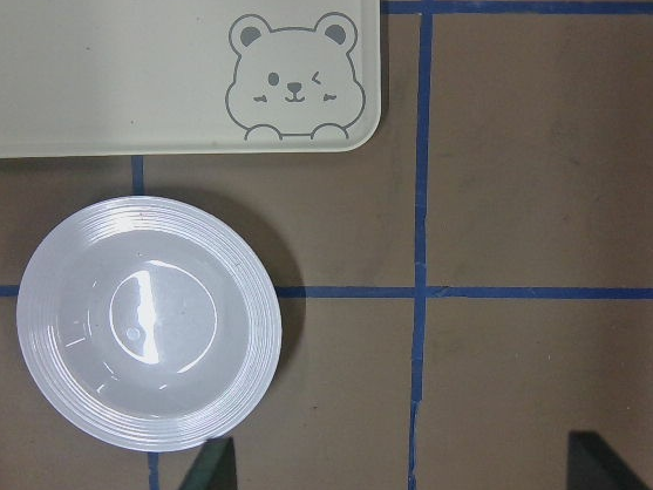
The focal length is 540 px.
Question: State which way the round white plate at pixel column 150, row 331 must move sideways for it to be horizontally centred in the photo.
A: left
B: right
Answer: B

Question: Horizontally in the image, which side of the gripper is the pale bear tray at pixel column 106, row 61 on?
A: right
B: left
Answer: B

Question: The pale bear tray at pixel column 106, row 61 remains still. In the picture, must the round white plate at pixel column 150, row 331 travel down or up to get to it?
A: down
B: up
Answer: B

